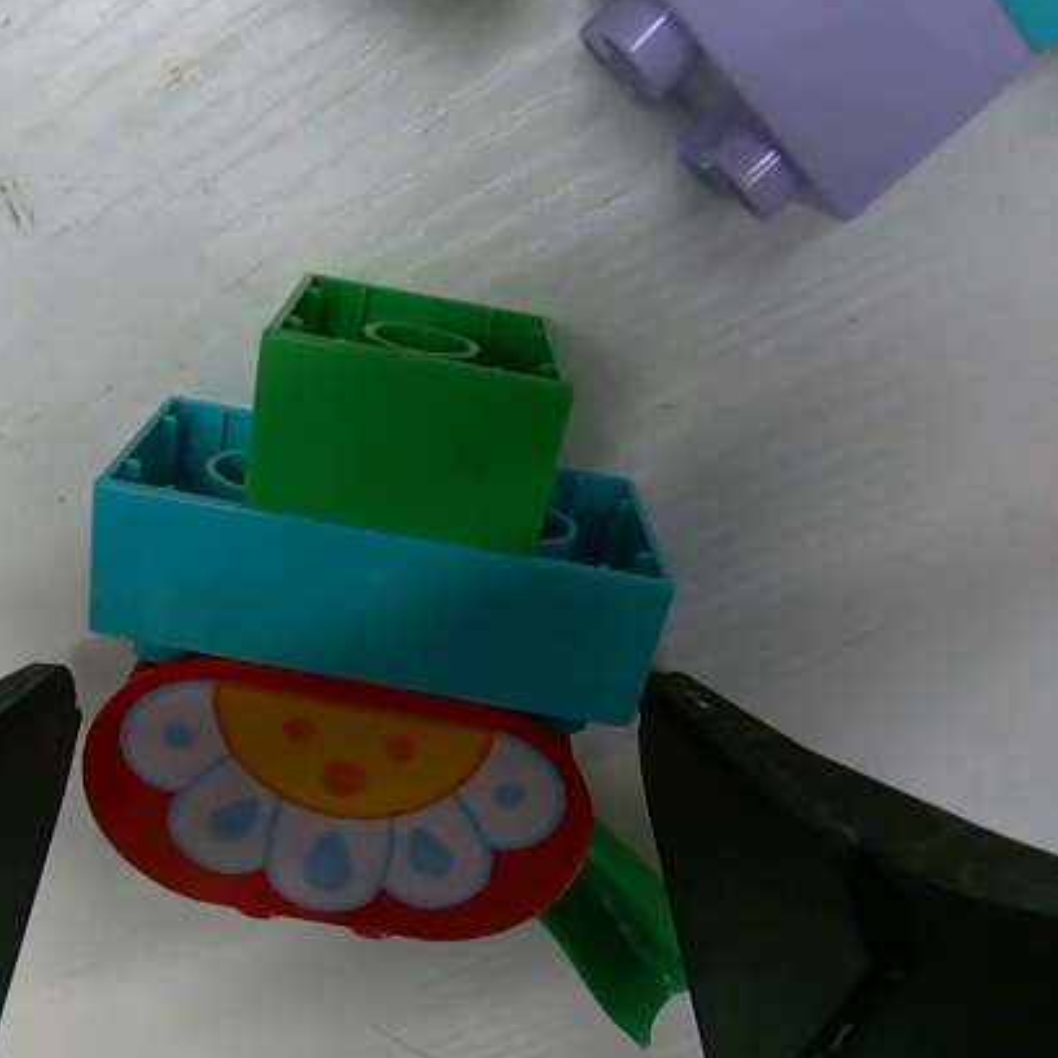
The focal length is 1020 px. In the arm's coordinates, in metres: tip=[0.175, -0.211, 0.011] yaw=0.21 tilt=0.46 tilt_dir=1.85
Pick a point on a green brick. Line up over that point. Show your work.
Green brick: at (411, 413)
Where the gripper would land: (351, 692)
Offset right in the image ≈ 0.009 m
Offset up in the image ≈ 0.049 m
Image right, in the arm's axes = (cos(yaw), sin(yaw)) = (cos(0.21), sin(0.21)) = (0.978, 0.208)
Image up, in the arm's axes = (-sin(yaw), cos(yaw)) = (-0.208, 0.978)
Move = offset right × image right + offset up × image up = 0.009 × (0.978, 0.208) + 0.049 × (-0.208, 0.978) = (-0.001, 0.050) m
New position = tip + move = (0.175, -0.211) + (-0.001, 0.050) = (0.174, -0.161) m
Distance to move = √((-0.001)² + 0.050²) = 0.050 m
Lined up already (within 0.02 m)? 0.050 ≥ 0.02, so no
